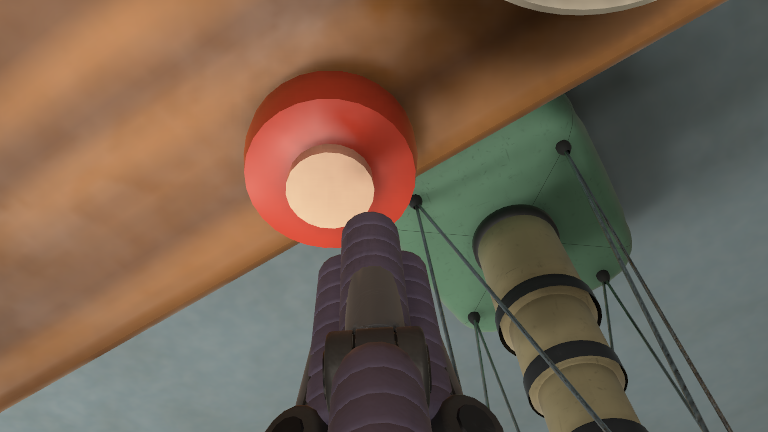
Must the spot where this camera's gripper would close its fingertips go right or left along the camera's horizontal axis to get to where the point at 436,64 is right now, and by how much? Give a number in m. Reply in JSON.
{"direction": "right", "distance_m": 0.020}

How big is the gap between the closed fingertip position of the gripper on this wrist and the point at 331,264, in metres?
0.01

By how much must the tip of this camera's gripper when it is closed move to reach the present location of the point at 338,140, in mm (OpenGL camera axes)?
(-12, 40, -41)

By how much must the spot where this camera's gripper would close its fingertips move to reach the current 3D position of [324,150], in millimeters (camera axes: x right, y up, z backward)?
(-16, 36, -37)

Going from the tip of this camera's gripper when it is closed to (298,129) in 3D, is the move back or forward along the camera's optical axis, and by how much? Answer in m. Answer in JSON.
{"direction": "forward", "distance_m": 0.038}

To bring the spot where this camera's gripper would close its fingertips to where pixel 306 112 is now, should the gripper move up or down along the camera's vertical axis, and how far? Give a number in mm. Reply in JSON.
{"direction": "up", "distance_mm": 48}

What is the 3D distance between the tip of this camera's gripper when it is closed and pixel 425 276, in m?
0.01

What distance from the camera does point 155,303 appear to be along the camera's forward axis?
9.18 inches

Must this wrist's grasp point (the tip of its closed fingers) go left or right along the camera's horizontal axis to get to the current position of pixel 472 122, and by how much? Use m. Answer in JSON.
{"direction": "right", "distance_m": 0.034}

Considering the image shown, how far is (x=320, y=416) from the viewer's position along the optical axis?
0.328 feet

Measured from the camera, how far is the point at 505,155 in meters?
1.03

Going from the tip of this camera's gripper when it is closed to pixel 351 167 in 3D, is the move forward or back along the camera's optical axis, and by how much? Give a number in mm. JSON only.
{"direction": "forward", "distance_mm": 39}

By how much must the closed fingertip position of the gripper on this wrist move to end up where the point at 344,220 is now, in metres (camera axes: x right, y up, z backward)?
(-0.010, 0.015, -0.050)

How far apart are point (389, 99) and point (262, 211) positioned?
0.06 metres

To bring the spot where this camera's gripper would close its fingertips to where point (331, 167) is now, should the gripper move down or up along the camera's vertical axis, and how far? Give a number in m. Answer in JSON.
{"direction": "up", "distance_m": 0.031}

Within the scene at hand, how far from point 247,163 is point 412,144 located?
2.12 inches

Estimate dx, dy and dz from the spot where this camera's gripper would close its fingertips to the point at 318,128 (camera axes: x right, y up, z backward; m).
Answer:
(-0.017, 0.043, -0.038)

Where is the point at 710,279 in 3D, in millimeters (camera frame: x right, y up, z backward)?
(883, -172, -1498)

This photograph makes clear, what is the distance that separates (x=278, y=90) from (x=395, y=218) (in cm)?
5.8

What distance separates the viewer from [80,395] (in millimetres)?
1618
